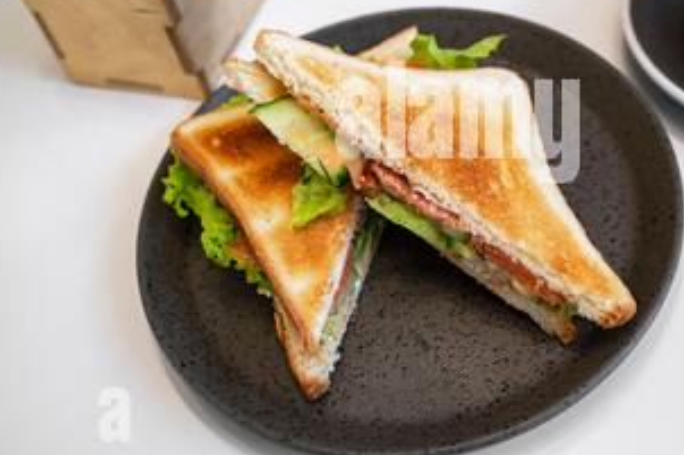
I'm about to grab the black ceramic plate at (420, 299). How wide is it? Measure in cm. Format: JSON
Answer: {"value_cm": 20.1}
What's the span of the toasted sandwich half at (456, 182) along its longest direction? Measure in cm. Format: JSON
Answer: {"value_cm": 18.7}
